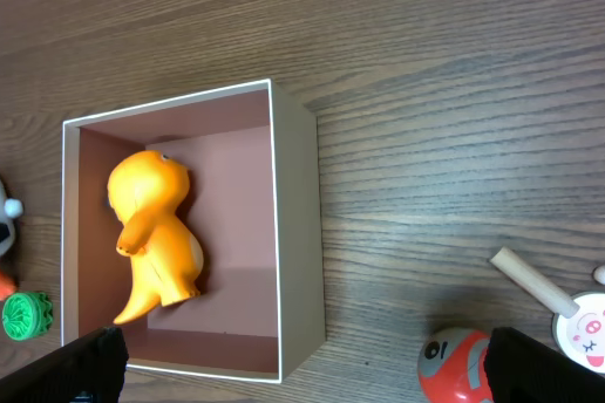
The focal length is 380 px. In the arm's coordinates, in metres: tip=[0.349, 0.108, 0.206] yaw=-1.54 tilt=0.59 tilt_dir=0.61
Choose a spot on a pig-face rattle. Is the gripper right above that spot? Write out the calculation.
Pig-face rattle: pixel (602, 337)
Where the gripper would land: (396, 268)
Offset right in the image ~ 0.129 m
Offset up in the image ~ -0.037 m
Image right, in the arm's axes = (cos(yaw), sin(yaw)) = (cos(-1.54), sin(-1.54)) = (0.031, -1.000)
Image up, in the arm's axes = (-sin(yaw), cos(yaw)) = (1.000, 0.031)
Move = offset right * image right + offset up * image up = 0.129 * (0.031, -1.000) + (-0.037) * (1.000, 0.031) = (-0.033, -0.130) m
Goal = tip + move = (0.349, 0.108) + (-0.033, -0.130) = (0.316, -0.022) m
Distance to move = sqrt((-0.033)**2 + (-0.130)**2) = 0.134 m
Lined up (within 0.02 m)? 0.134 >= 0.02, so no
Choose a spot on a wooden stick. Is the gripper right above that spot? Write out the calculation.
Wooden stick: pixel (536, 285)
Where the gripper would land: (396, 268)
Offset right in the image ~ 0.092 m
Offset up in the image ~ -0.005 m
Image right, in the arm's axes = (cos(yaw), sin(yaw)) = (cos(-1.54), sin(-1.54)) = (0.031, -1.000)
Image up, in the arm's axes = (-sin(yaw), cos(yaw)) = (1.000, 0.031)
Move = offset right * image right + offset up * image up = 0.092 * (0.031, -1.000) + (-0.005) * (1.000, 0.031) = (-0.002, -0.092) m
Goal = tip + move = (0.349, 0.108) + (-0.002, -0.092) = (0.347, 0.016) m
Distance to move = sqrt((-0.002)**2 + (-0.092)**2) = 0.092 m
Lined up (within 0.02 m)? 0.092 >= 0.02, so no
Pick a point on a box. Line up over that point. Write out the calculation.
Box: pixel (242, 333)
Where the gripper would land: (396, 268)
Offset right in the image ~ -0.135 m
Offset up in the image ~ -0.063 m
Image right, in the arm's axes = (cos(yaw), sin(yaw)) = (cos(-1.54), sin(-1.54)) = (0.031, -1.000)
Image up, in the arm's axes = (-sin(yaw), cos(yaw)) = (1.000, 0.031)
Move = offset right * image right + offset up * image up = -0.135 * (0.031, -1.000) + (-0.063) * (1.000, 0.031) = (-0.067, 0.133) m
Goal = tip + move = (0.349, 0.108) + (-0.067, 0.133) = (0.282, 0.241) m
Distance to move = sqrt((-0.067)**2 + 0.133**2) = 0.149 m
Lined up before moving (within 0.02 m)? 0.149 >= 0.02, so no
